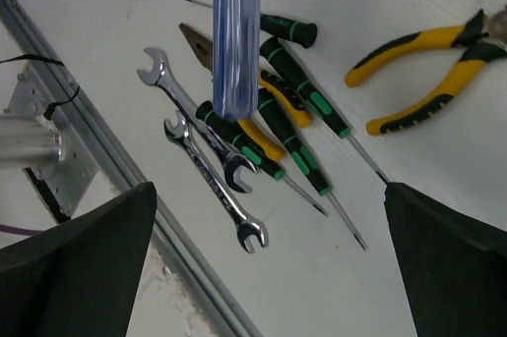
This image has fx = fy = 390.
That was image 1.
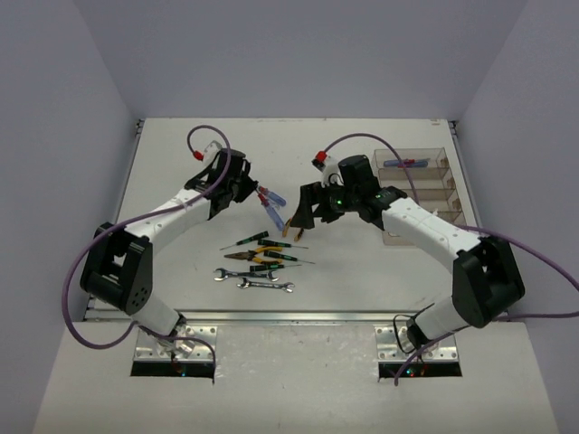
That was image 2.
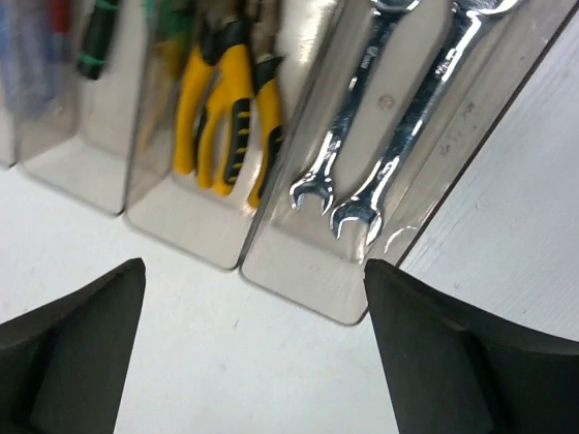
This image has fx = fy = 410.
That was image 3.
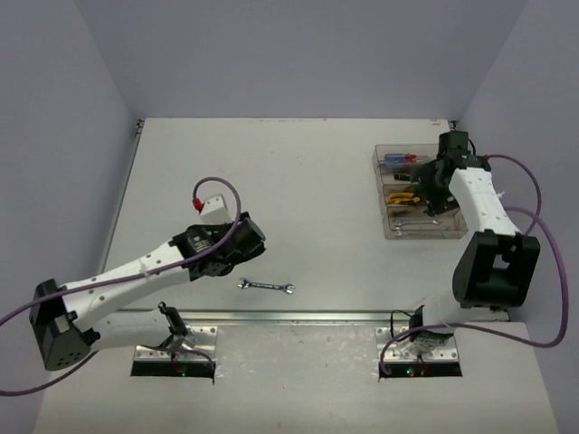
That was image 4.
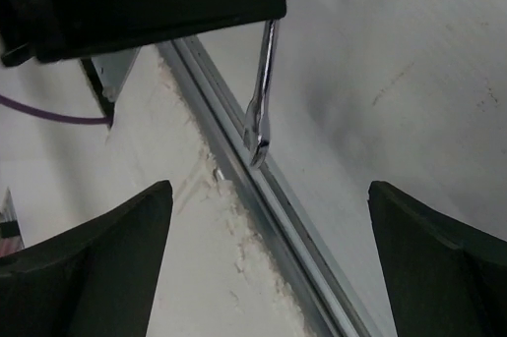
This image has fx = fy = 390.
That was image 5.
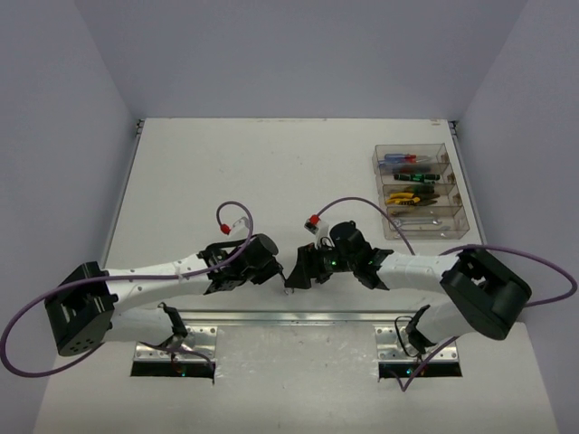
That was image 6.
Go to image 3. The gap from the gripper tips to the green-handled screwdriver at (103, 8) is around 18.9 cm.
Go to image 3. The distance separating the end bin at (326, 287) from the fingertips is 16.8 cm.
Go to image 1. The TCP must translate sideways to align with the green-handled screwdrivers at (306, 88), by 2.8 cm right.
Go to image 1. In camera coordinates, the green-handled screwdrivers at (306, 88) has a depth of 29.2 cm.
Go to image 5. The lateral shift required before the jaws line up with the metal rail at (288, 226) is 1.2 cm right.
